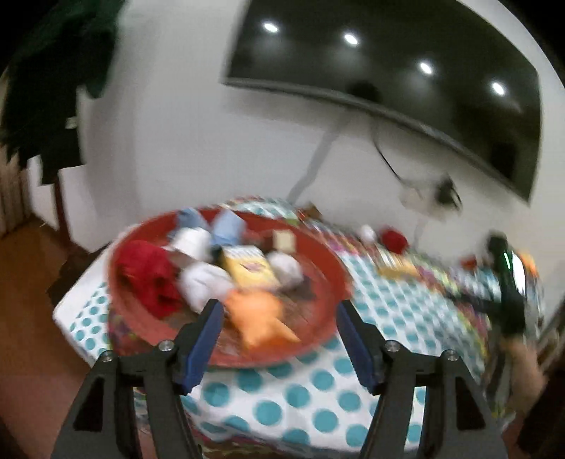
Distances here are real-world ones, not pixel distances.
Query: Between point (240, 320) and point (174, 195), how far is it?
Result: 23.7 in
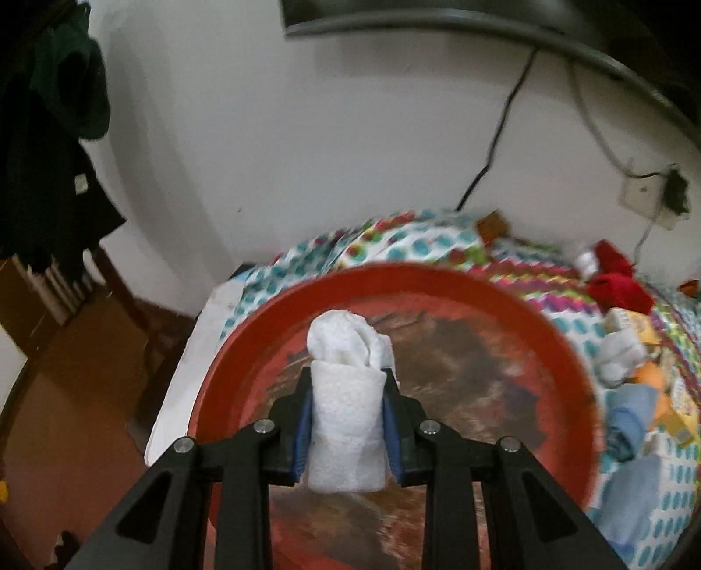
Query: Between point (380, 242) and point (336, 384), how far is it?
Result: 10.4 in
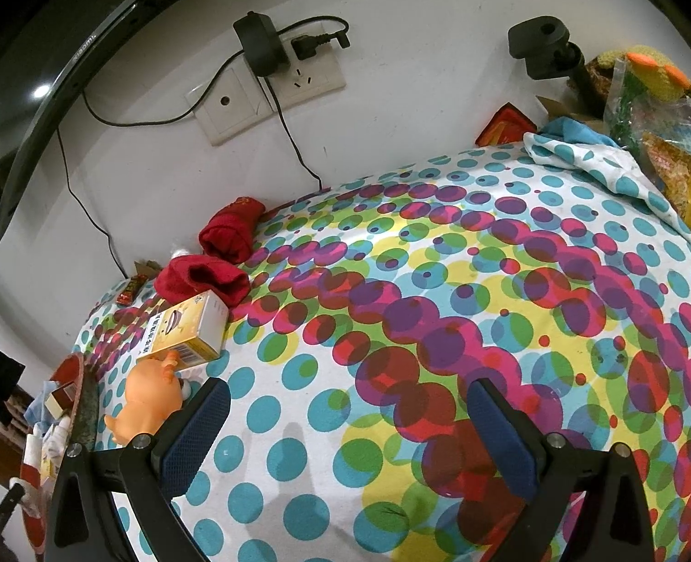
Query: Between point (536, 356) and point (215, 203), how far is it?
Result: 14.9 in
